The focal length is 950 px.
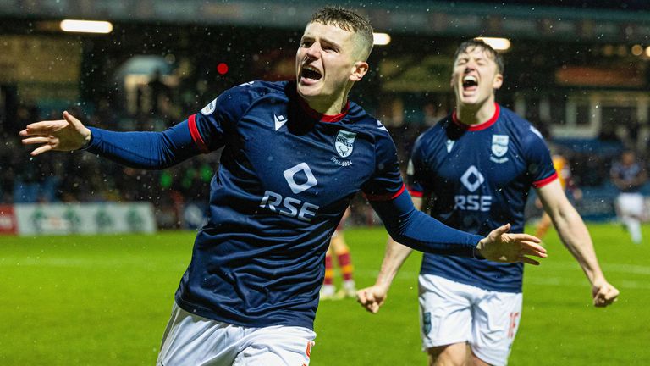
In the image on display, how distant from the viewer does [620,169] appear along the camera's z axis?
23.0 meters

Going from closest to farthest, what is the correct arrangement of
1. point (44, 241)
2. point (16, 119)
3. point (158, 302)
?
point (158, 302), point (44, 241), point (16, 119)

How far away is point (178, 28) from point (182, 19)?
6.77 ft

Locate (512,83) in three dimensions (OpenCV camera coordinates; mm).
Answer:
(7183, -3810, 36406)

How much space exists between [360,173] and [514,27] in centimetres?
2672

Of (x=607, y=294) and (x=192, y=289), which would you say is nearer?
(x=192, y=289)

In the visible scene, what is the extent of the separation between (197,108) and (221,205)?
80.0 ft

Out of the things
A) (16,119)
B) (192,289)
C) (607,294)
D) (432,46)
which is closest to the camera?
(192,289)

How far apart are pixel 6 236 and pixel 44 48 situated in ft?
31.9

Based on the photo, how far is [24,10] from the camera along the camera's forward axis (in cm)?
2506

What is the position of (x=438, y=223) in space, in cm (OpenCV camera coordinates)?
(48, 17, 404)

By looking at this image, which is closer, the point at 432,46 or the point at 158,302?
the point at 158,302

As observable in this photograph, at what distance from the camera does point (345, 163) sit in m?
3.76

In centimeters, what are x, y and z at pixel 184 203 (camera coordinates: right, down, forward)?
(-355, 52, 2391)

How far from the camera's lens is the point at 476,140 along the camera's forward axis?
5.36 m

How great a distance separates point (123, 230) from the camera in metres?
22.1

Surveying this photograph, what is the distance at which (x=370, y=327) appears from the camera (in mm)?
9688

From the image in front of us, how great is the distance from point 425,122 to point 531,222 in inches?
258

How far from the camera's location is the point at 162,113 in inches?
1074

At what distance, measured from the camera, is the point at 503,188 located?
5238 mm

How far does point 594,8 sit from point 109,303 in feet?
73.7

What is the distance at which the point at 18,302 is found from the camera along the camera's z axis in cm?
1174

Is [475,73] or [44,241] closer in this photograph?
[475,73]
